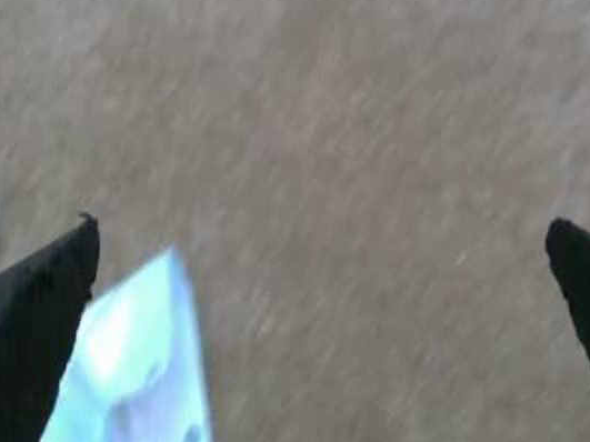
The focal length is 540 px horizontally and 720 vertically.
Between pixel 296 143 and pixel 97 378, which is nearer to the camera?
pixel 97 378

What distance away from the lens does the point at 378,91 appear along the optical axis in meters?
0.320

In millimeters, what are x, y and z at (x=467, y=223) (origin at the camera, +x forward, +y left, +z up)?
(264, -83, -1)

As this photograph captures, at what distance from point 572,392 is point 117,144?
27.7cm

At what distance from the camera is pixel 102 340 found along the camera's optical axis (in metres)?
0.223

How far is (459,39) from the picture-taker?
326 mm

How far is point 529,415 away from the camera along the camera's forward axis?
21.6cm

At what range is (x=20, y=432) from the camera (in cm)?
8.6

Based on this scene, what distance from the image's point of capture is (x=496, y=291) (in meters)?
0.245

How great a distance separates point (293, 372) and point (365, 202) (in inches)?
3.11

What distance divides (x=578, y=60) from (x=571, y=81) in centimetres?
1.3

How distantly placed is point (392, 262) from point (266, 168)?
8.8cm

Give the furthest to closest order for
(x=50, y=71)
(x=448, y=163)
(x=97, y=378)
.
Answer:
(x=50, y=71) > (x=448, y=163) > (x=97, y=378)

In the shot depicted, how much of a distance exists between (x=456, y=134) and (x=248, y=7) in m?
0.173

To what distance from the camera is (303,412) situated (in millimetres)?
236

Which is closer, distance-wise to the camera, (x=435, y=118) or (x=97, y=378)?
(x=97, y=378)

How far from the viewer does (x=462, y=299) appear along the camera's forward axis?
246 millimetres

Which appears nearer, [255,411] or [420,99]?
[255,411]

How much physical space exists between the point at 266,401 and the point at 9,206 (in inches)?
8.24

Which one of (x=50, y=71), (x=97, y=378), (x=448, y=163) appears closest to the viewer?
(x=97, y=378)

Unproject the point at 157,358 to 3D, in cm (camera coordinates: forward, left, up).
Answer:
(21.1, 5.5, -4.1)

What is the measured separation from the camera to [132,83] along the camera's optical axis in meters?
0.374

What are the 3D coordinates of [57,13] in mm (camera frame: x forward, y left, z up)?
(440, 196, 128)
